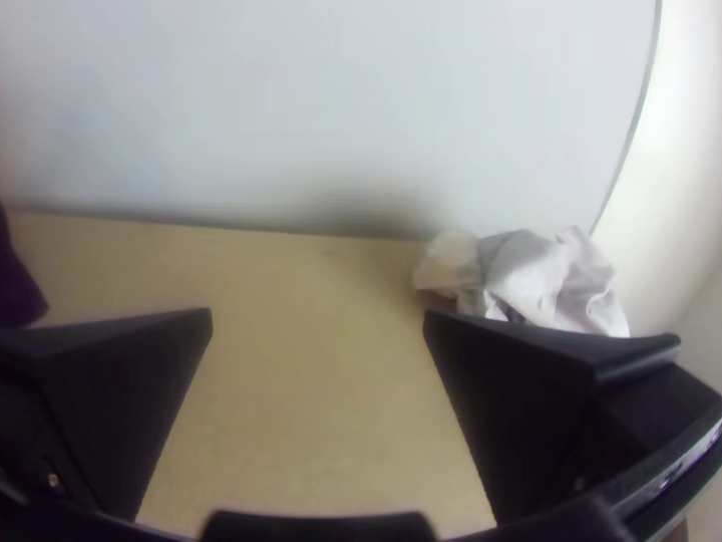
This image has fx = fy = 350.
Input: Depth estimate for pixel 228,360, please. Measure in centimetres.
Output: 34.0
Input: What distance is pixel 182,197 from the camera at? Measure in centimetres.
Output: 59.5
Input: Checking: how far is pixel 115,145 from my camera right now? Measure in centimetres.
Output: 50.0
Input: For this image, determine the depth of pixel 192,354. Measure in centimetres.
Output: 9.1
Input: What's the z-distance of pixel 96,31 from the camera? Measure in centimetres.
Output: 34.3
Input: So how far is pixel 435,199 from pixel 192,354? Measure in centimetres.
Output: 59.1
